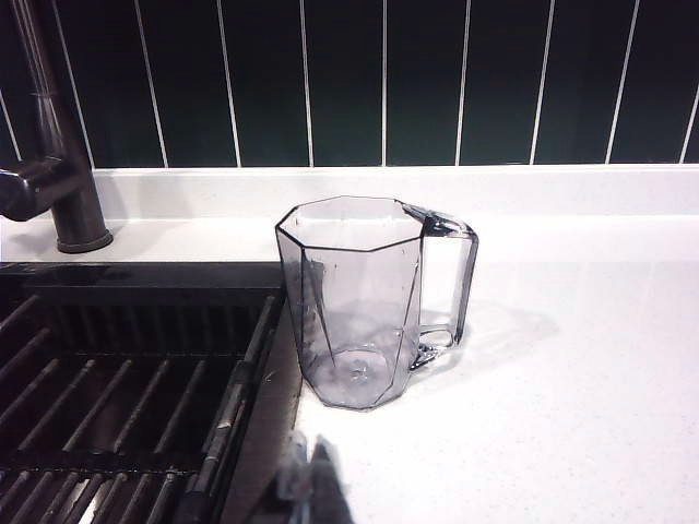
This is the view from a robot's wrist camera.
<question>left or right of the gripper, the ribbed black drainer rack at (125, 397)?
A. left
B. right</question>
<answer>A</answer>
<question>Is the faucet rightward of where the gripper currently is?
A. Yes
B. No</question>
<answer>B</answer>
<question>What's the remaining forward stroke to the faucet?
A. 0.48 m
B. 0.33 m
C. 0.22 m</question>
<answer>B</answer>
<question>How deep is the ribbed black drainer rack relative to the fingertips, in the gripper's pointing direction?
A. 0.14 m
B. 0.09 m
C. 0.31 m
D. 0.21 m</question>
<answer>D</answer>
